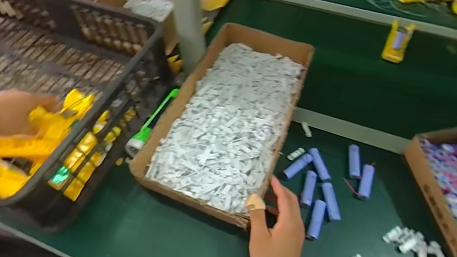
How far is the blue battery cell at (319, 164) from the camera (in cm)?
52.6
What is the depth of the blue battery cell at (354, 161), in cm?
53.2
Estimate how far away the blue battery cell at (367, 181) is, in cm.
51.3
